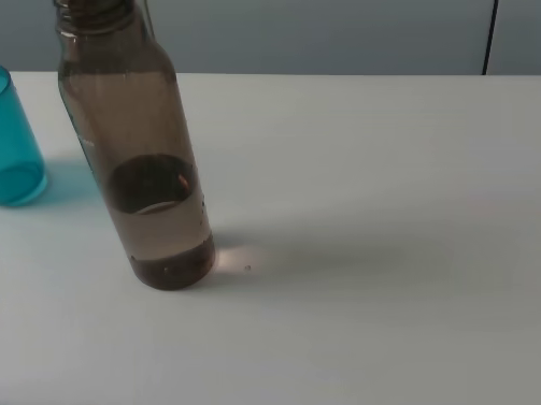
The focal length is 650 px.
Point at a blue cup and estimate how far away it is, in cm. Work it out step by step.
Location: (14, 167)
Edges: (15, 89), (15, 204)
Span in the image = 204 − 89 = 115 px
Physical span ≈ 8.9 cm
Depth = focal length × physical span / span in the image = 650 × 8.9 / 115 = 50.3 cm
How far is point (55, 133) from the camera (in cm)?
58.0
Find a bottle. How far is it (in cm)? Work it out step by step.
Location: (117, 75)
Edges: (83, 151), (186, 128)
Span in the image = √((186 − 83)² + (151 − 128)²) = 106 px
Physical span ≈ 5.8 cm
Depth = focal length × physical span / span in the image = 650 × 5.8 / 106 = 35.6 cm
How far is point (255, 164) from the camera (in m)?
0.56
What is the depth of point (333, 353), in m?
0.43
